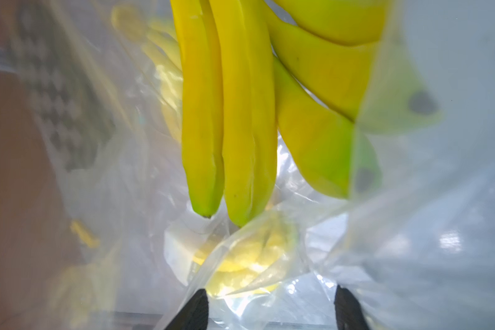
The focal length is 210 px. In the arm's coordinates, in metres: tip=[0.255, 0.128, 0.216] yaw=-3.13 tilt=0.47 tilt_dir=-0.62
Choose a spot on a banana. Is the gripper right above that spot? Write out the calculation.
Banana: pixel (247, 55)
Spot straight below the gripper: (332, 192)
Gap right in the picture ≈ -0.034 m
Gap up in the picture ≈ 0.112 m
Picture right, in the arm's axes = (cos(yaw), sin(yaw)) = (cos(-3.13), sin(-3.13)) = (-1.000, -0.012)
Picture up, in the arm's axes = (-sin(yaw), cos(yaw)) = (0.012, -1.000)
Move = gap right * picture right + gap up * picture up = -0.034 * (-1.000, -0.012) + 0.112 * (0.012, -1.000) = (0.035, -0.112) m
Target = tip + move = (0.255, 0.128) + (0.035, -0.112) = (0.290, 0.016) m
Length of the move = sqrt(0.035^2 + (-0.112)^2) = 0.117 m
Lined up (within 0.02 m)? 0.117 >= 0.02, so no
